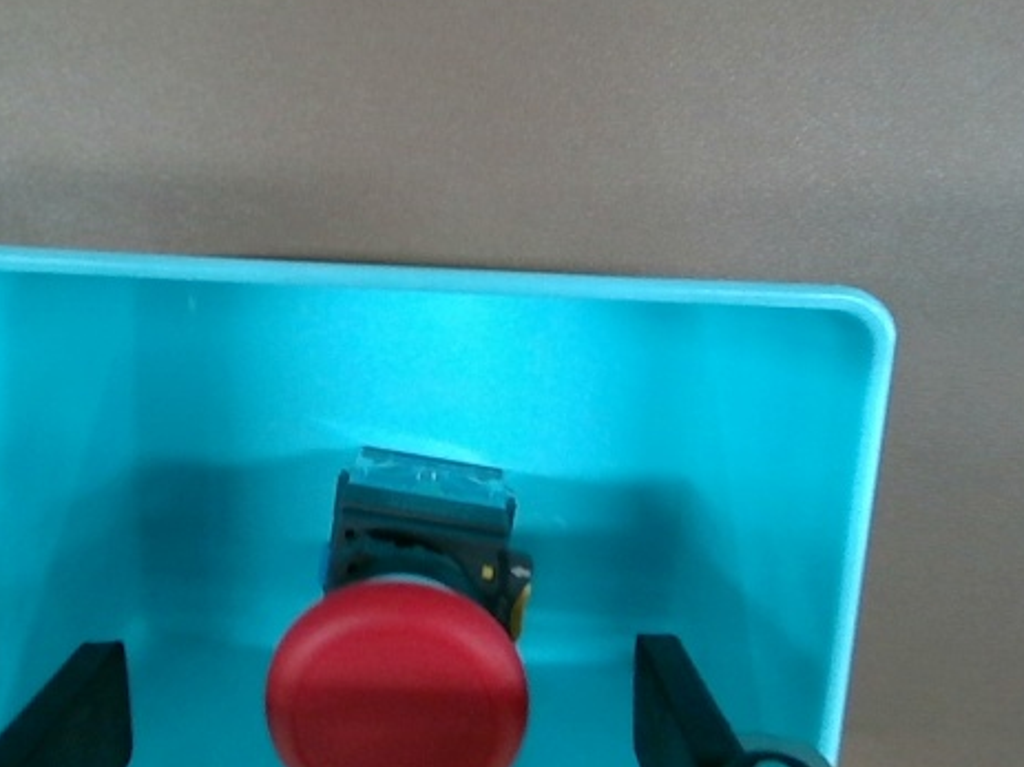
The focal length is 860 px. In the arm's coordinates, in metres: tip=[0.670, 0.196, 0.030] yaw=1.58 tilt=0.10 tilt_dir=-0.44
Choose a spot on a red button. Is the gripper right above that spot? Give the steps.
Red button: at (396, 706)
Where the gripper would land: (386, 658)
Gap right in the image ≈ 0.006 m
Gap up in the image ≈ 0.015 m (as if seen from straight overhead; perspective puts the point's pixel below the landing spot)
Image right, in the arm's axes = (cos(yaw), sin(yaw)) = (cos(1.58), sin(1.58)) = (-0.009, 1.000)
Image up, in the arm's axes = (-sin(yaw), cos(yaw)) = (-1.000, -0.009)
Move = gap right × image right + gap up × image up = 0.006 × (-0.009, 1.000) + 0.015 × (-1.000, -0.009) = (-0.015, 0.006) m
New position = tip + move = (0.670, 0.196) + (-0.015, 0.006) = (0.655, 0.202) m
Length of the move = √((-0.015)² + 0.006²) = 0.016 m
Lined up (within 0.02 m)? 0.016 < 0.02, so yes
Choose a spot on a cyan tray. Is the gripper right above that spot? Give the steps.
Cyan tray: at (14, 458)
Where the gripper would land: (386, 658)
Gap right in the image ≈ -0.064 m
Gap up in the image ≈ 0.044 m
Image right, in the arm's axes = (cos(yaw), sin(yaw)) = (cos(1.58), sin(1.58)) = (-0.009, 1.000)
Image up, in the arm's axes = (-sin(yaw), cos(yaw)) = (-1.000, -0.009)
Move = gap right × image right + gap up × image up = -0.064 × (-0.009, 1.000) + 0.044 × (-1.000, -0.009) = (-0.043, -0.064) m
New position = tip + move = (0.670, 0.196) + (-0.043, -0.064) = (0.627, 0.132) m
Length of the move = √((-0.043)² + (-0.064)²) = 0.077 m
Lined up (within 0.02 m)? 0.077 ≥ 0.02, so no
